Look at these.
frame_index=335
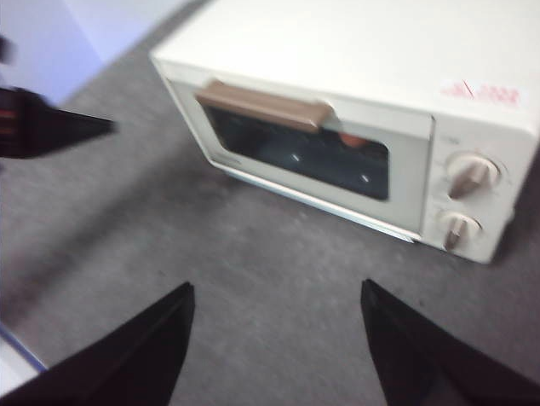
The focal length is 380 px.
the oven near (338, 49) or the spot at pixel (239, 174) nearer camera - the oven near (338, 49)
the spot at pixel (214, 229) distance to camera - 50.3 centimeters
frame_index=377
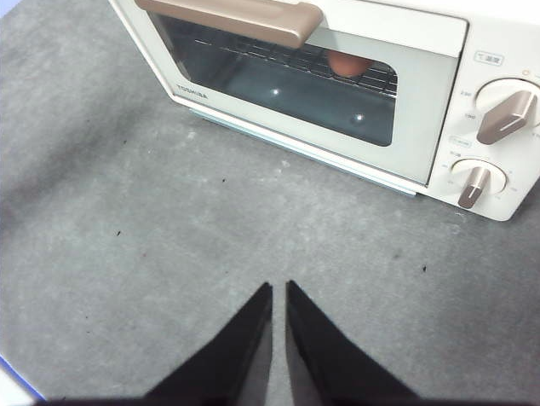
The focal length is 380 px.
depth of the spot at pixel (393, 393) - 6.6 centimeters
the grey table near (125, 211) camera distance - 41.9 centimeters
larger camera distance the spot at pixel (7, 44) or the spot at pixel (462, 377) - the spot at pixel (7, 44)
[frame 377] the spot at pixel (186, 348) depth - 33.7 centimeters
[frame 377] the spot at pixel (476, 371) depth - 28.3 centimeters
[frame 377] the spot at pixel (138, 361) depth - 34.1 centimeters
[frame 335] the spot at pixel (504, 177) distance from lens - 26.8 centimeters
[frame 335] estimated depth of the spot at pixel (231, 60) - 35.3 centimeters
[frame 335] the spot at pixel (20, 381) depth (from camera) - 44.3 centimeters
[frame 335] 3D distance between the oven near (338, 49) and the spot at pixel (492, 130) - 14.1 centimeters
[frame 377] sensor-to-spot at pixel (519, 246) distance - 31.7 centimeters
